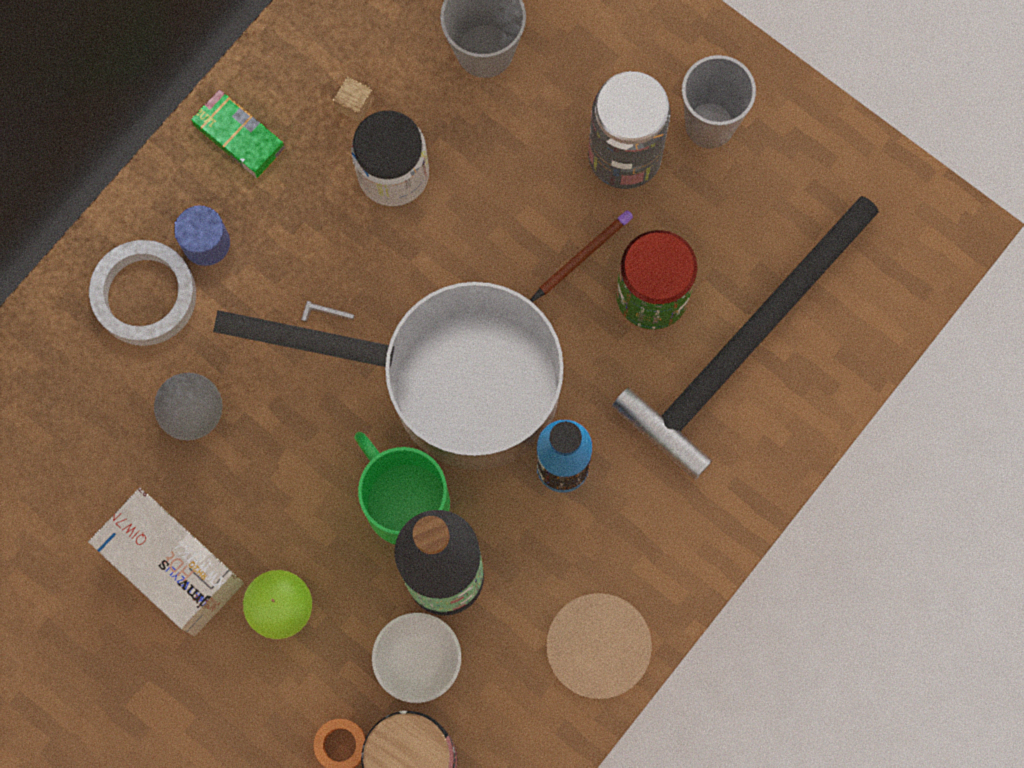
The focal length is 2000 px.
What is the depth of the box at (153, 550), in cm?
192.9
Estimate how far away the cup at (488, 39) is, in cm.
208.3
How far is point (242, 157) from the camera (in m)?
2.036
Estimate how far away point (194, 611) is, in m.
1.882
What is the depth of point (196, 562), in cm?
189.2
